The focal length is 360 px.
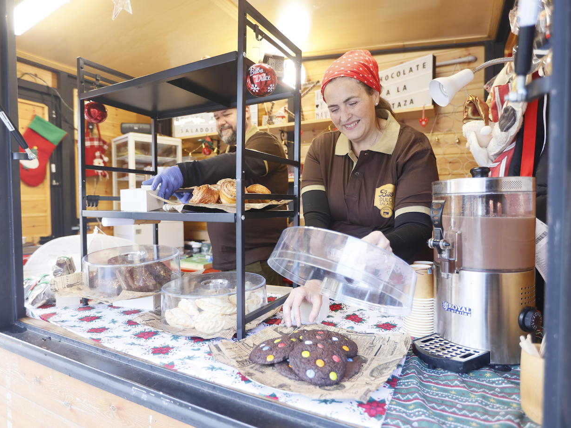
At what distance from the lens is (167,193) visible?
1.15 metres

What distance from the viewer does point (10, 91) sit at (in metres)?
1.03

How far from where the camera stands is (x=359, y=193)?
5.19ft

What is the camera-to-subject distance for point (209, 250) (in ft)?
12.4

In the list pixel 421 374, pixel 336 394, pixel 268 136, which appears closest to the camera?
pixel 336 394

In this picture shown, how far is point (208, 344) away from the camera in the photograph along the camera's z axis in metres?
0.83

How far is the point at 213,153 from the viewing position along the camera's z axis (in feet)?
13.1

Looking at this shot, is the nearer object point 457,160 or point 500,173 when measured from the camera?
point 500,173

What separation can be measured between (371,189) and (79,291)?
44.7 inches

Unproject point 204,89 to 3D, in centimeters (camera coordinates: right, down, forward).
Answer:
(-26, -40, 118)

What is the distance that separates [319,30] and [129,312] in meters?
2.58

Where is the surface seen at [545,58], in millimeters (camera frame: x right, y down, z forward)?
(461, -277, 662)

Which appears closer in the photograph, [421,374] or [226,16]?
[421,374]

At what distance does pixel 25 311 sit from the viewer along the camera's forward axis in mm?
1096

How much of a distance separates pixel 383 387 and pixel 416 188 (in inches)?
35.1

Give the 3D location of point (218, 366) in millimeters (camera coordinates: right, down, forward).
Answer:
(-133, 303, 719)

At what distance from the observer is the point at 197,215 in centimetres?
88

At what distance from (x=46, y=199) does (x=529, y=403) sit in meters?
4.31

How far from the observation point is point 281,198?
106 cm

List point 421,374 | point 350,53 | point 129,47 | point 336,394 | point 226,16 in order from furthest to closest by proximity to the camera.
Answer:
1. point 129,47
2. point 226,16
3. point 350,53
4. point 421,374
5. point 336,394

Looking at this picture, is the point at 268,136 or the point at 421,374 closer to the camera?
the point at 421,374

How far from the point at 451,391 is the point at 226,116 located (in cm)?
162

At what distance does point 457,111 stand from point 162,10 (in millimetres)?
2374
